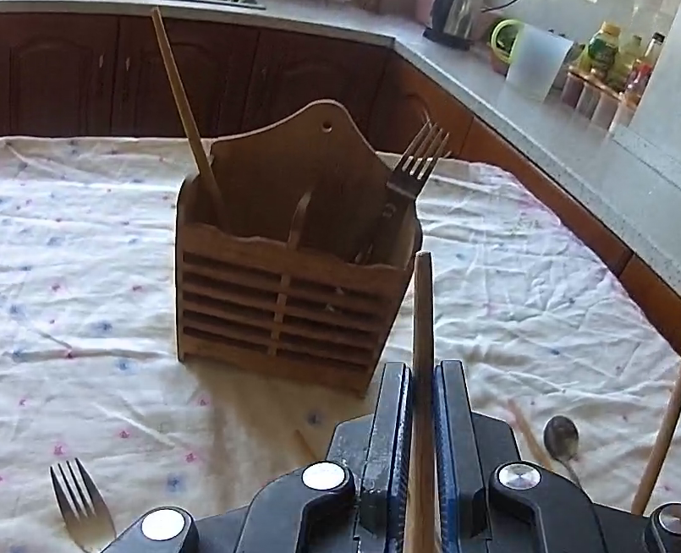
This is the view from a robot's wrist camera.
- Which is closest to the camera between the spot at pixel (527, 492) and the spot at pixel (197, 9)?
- the spot at pixel (527, 492)
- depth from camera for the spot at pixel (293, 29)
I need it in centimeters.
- 122.3 cm
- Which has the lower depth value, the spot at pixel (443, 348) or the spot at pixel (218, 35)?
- the spot at pixel (443, 348)
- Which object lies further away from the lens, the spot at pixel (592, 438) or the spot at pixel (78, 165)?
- the spot at pixel (78, 165)
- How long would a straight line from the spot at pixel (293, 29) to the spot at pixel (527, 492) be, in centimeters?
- 133.7 cm
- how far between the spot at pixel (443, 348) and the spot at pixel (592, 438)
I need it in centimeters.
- 15.3 cm
